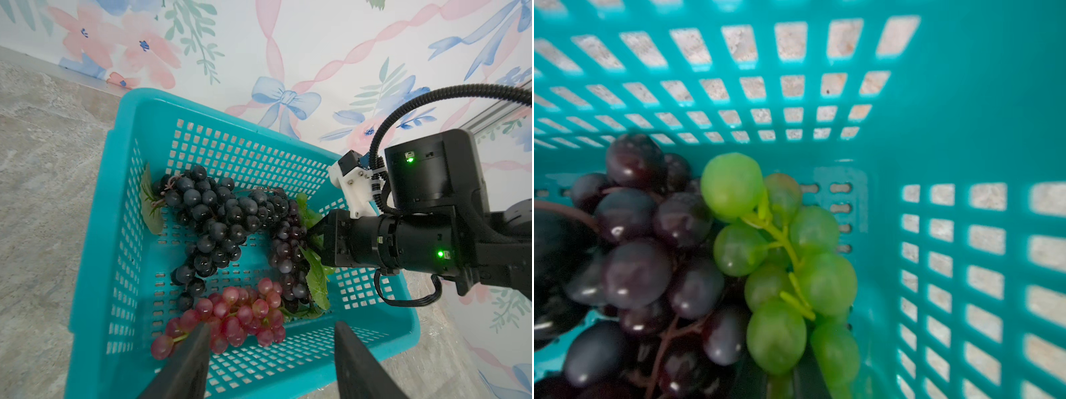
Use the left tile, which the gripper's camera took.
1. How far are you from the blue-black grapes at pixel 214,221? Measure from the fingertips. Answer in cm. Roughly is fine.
My estimate: 15 cm.
